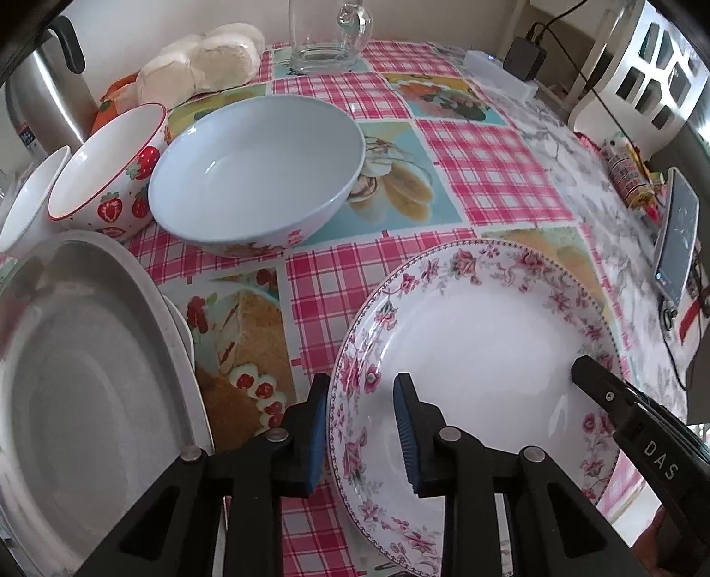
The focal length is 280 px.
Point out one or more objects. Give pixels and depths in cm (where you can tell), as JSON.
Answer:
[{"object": "grey metal plate", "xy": [84, 361]}, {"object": "pale blue bowl", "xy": [259, 176], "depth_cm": 15.0}, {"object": "glass mug", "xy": [327, 33]}, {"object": "small white bowl", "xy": [27, 195]}, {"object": "steel thermos", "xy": [41, 98]}, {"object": "strawberry-patterned bowl", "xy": [111, 172]}]

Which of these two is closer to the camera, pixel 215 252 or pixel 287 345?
pixel 215 252

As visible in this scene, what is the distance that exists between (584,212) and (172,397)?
34.3 centimetres

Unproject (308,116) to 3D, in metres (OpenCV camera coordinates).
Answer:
(-0.028, -0.105, 0.147)

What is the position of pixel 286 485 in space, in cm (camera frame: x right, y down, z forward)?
(-1.8, 5.0, 5.8)

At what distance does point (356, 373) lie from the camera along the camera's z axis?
12.0 centimetres

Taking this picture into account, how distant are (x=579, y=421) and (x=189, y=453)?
0.639 ft

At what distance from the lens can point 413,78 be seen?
10.47 inches

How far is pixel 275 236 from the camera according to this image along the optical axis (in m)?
0.11

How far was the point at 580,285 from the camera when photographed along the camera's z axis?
0.431 feet

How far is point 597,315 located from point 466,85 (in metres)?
0.31

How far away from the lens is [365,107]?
22.4cm

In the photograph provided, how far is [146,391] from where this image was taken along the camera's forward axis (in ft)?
0.33

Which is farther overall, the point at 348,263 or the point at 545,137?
the point at 545,137

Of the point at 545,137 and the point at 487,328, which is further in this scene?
the point at 545,137

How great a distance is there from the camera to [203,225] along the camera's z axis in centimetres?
13.1

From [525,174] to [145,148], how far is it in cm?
29.1

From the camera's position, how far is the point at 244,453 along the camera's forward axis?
6.2 cm
